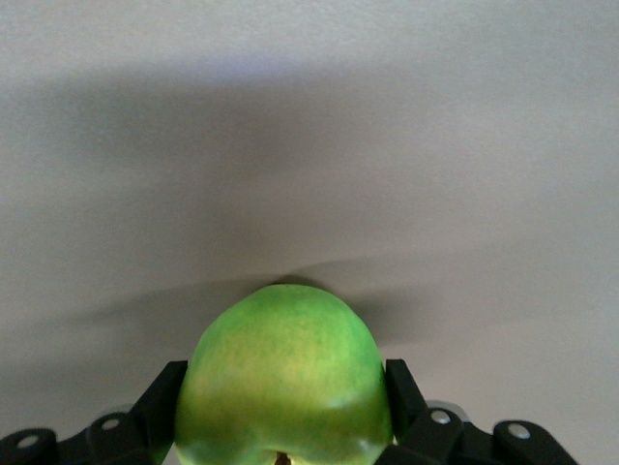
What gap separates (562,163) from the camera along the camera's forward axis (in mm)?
146

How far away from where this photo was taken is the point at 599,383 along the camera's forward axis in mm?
208

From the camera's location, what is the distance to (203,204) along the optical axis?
0.479 feet

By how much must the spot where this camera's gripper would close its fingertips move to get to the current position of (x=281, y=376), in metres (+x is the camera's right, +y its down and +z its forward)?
(0.002, -0.016, -0.048)

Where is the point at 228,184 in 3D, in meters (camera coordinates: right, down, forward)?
(-0.032, -0.019, 0.143)

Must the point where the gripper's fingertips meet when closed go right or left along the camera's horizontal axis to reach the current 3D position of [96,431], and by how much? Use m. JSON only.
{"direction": "left", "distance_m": 0.049}

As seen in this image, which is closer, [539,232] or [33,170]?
[33,170]

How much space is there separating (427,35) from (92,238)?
0.15 m

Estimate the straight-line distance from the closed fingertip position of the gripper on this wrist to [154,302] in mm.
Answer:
66

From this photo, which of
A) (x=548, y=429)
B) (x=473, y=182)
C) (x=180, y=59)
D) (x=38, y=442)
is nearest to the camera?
(x=38, y=442)

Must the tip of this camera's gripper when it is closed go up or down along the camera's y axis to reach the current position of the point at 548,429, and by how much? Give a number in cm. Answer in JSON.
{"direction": "down", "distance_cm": 5.9}

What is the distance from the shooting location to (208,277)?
0.530ft

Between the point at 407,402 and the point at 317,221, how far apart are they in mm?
73

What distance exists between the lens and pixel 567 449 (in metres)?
0.24

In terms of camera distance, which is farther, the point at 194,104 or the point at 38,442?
the point at 194,104

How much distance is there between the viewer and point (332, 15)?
11.9cm

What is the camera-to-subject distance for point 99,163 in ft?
0.45

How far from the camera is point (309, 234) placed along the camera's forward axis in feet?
0.51

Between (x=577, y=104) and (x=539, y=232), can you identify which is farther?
(x=539, y=232)

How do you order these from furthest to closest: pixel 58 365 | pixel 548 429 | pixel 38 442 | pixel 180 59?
pixel 548 429, pixel 58 365, pixel 180 59, pixel 38 442

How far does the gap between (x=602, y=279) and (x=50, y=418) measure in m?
0.29

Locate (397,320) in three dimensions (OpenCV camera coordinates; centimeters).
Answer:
(4.1, 4.1, 17.9)

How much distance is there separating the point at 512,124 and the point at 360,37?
0.07 metres

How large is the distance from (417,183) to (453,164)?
15 mm

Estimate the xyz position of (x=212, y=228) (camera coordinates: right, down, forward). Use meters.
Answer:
(-0.040, -0.002, 0.151)

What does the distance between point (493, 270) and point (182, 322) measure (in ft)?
0.47

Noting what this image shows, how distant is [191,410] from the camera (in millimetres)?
118
